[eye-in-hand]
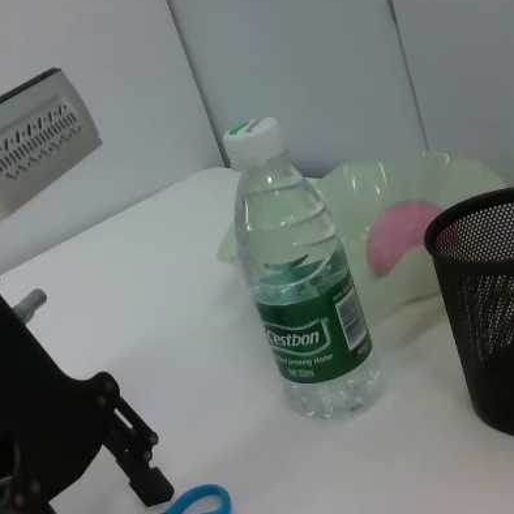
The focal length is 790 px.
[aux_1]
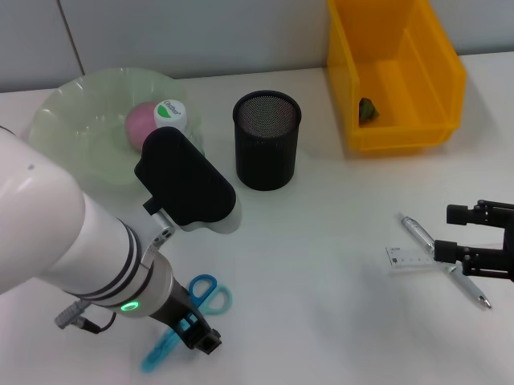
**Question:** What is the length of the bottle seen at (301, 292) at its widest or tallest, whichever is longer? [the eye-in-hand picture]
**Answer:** about 180 millimetres

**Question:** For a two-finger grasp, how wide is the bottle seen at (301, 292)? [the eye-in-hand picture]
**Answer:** about 58 millimetres

